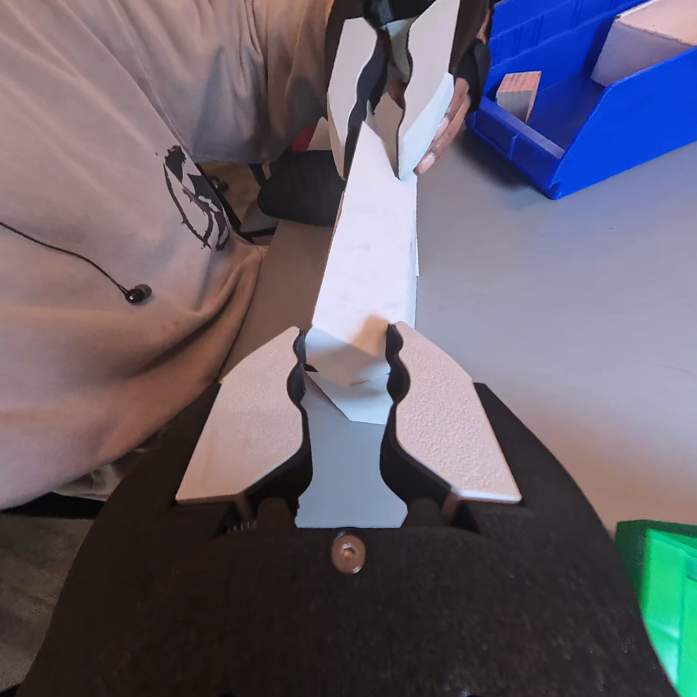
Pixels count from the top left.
1. From this vantage point, how far off is pixel (85, 256)?
Seen from the camera, pixel (85, 256) lies at a depth of 24.3 cm.
2. Say which is more distant from the camera: the wooden cube at (516, 94) or the blue bin at (589, 123).
In this photo, of the wooden cube at (516, 94) and the blue bin at (589, 123), the more distant one is the wooden cube.
3. Work out how far the white box at (641, 48) is from the camera's viewpoint.
Judging by eye, the white box at (641, 48) is 30.7 cm from the camera.
